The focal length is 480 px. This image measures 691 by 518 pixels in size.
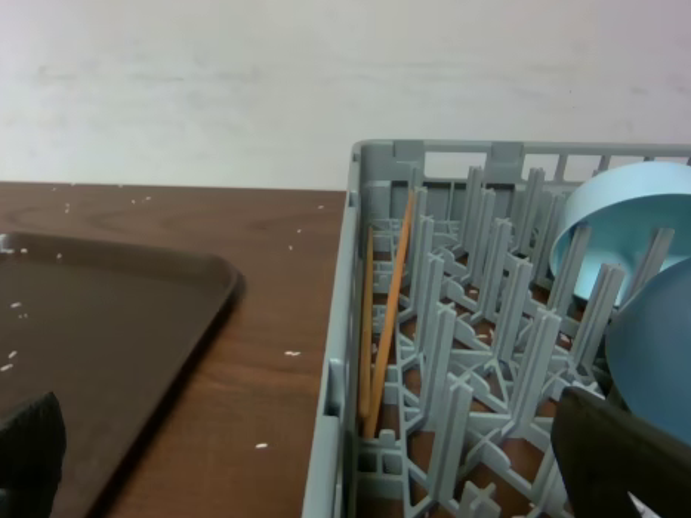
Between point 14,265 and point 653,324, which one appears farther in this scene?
point 14,265

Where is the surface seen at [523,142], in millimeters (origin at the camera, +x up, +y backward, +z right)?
(109, -462, 166)

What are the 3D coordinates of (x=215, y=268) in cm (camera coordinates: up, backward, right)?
(-0.9, -44.1, -12.2)

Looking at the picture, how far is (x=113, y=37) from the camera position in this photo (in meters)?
0.54

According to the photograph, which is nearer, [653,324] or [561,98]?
[653,324]

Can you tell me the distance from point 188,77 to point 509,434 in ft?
1.66

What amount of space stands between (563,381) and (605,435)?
254 millimetres

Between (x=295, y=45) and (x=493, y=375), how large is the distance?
409 millimetres

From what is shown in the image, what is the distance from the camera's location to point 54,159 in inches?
24.46

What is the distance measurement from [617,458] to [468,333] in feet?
0.91

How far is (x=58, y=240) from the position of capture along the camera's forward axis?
474 mm

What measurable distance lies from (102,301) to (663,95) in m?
0.60

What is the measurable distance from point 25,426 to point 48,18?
2.048ft

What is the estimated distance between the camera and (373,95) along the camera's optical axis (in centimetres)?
55.5

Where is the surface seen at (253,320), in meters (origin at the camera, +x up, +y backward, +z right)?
(-0.050, -0.390, -0.076)

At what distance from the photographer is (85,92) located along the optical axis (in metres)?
0.57

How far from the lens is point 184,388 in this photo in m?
0.32

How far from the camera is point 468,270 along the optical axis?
0.43 meters

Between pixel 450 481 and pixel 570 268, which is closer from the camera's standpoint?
pixel 450 481

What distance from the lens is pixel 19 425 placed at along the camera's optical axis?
0.252ft

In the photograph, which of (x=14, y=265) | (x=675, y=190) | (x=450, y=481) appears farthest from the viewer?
(x=14, y=265)

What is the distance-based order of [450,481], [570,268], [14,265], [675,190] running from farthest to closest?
[14,265], [570,268], [675,190], [450,481]

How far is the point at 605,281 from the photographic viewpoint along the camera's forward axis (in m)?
0.30
